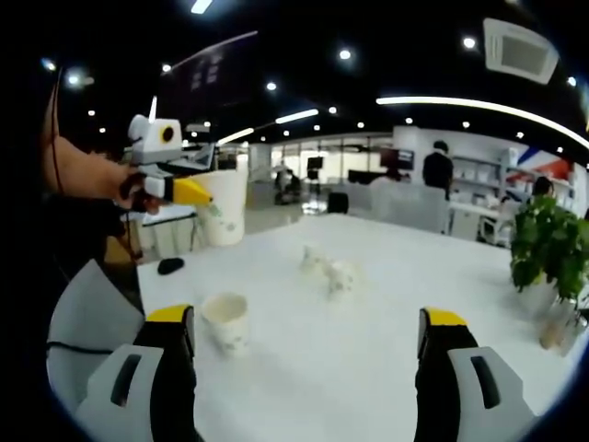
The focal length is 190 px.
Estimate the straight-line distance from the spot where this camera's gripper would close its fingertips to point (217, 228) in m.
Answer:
0.142

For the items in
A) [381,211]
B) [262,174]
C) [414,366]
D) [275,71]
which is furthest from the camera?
[262,174]

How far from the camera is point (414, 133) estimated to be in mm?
4121

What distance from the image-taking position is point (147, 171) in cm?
18.2

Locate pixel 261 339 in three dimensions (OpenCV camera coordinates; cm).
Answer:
(-7.5, 20.3, 29.5)

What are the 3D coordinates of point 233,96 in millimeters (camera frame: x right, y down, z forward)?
(-253, -457, 555)

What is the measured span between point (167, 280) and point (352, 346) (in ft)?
1.634

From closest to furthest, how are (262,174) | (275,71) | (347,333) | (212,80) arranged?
(347,333)
(212,80)
(275,71)
(262,174)

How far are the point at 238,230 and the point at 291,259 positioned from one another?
1.411 feet

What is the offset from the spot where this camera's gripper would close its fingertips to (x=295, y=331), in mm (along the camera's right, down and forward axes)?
(-27, 142, 193)

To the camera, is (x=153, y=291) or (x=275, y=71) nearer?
(x=153, y=291)

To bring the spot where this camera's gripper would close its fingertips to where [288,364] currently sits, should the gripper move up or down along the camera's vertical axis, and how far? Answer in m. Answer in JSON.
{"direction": "down", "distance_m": 0.161}

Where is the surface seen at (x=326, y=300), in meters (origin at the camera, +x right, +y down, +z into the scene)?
(0.050, 0.173, 0.414)

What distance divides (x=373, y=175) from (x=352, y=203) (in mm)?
3134

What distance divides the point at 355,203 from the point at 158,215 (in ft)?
6.956

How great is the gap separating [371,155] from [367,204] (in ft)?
12.389

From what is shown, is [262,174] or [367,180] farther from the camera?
[262,174]

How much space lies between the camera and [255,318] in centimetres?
34.9

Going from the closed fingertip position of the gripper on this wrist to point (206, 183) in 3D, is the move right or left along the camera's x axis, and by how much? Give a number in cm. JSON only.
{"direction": "left", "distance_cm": 11.4}

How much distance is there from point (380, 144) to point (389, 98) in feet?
7.672

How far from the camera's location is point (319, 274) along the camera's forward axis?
0.533 metres

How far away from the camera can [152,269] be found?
478 mm

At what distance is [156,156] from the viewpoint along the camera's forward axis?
20.1 centimetres

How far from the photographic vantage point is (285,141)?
5.574 metres

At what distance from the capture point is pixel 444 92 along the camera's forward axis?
7.305ft

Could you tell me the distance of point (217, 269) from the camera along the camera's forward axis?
1.763 feet
